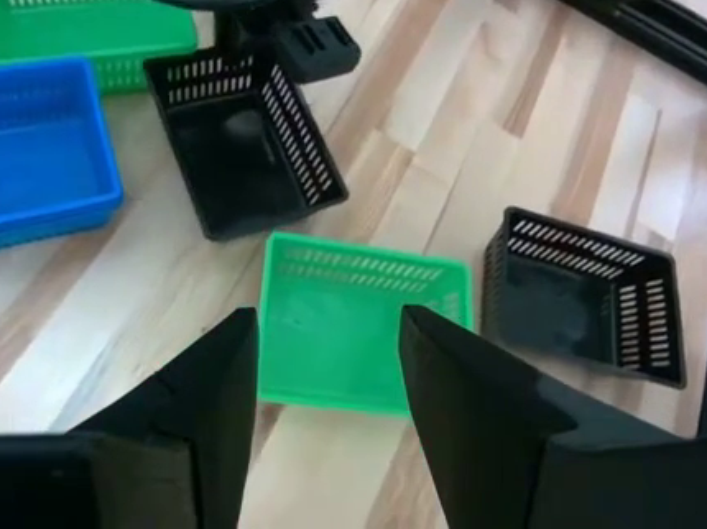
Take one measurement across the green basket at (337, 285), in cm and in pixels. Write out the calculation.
Actual span ≈ 12.1 cm
Edges: (356, 409), (372, 249)
Span in the image = √((372 − 356)² + (409 − 249)²) = 161 px
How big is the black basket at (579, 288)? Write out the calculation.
Actual span ≈ 16.4 cm
Edges: (486, 268), (679, 320)
Span in the image = √((679 − 486)² + (320 − 268)²) = 200 px
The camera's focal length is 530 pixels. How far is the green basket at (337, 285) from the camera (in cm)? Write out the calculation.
Distance = focal length × actual span / span in the image = 530 × 12.1 / 161 = 39.8 cm
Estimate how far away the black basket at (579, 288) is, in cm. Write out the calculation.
Distance = focal length × actual span / span in the image = 530 × 16.4 / 200 = 43.5 cm
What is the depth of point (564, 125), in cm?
55.4
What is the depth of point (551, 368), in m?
0.445
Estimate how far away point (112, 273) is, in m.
0.398
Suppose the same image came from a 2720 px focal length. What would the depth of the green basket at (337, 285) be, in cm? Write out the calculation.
Distance = focal length × actual span / span in the image = 2720 × 12.1 / 161 = 204.4 cm
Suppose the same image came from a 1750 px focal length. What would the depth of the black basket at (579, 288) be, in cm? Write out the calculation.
Distance = focal length × actual span / span in the image = 1750 × 16.4 / 200 = 143.5 cm
